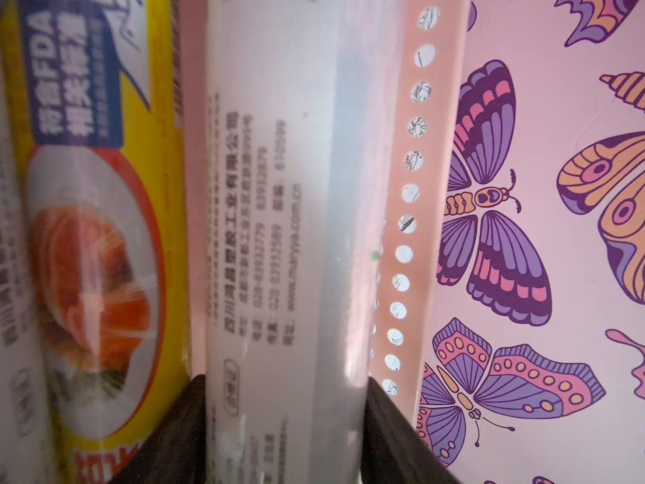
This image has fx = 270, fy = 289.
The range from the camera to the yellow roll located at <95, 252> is 2.2 inches.
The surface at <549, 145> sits 14.2 inches from the camera.
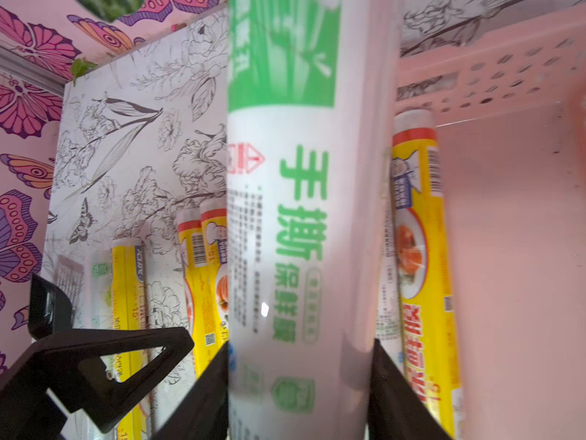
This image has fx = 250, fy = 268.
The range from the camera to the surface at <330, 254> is 2.3 inches.
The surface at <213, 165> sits 13.9 inches from the camera.
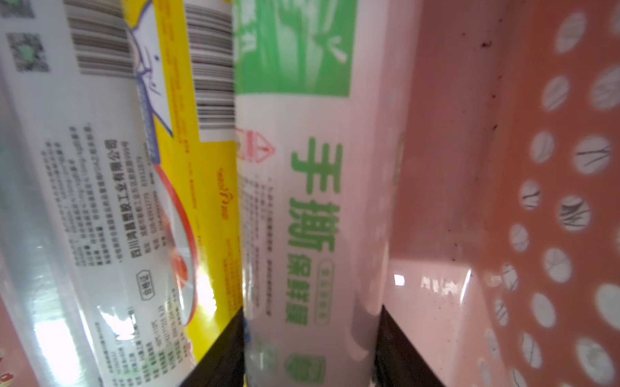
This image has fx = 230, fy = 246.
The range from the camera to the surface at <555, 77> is 2.6 inches.
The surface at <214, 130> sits 3.0 inches from the camera.
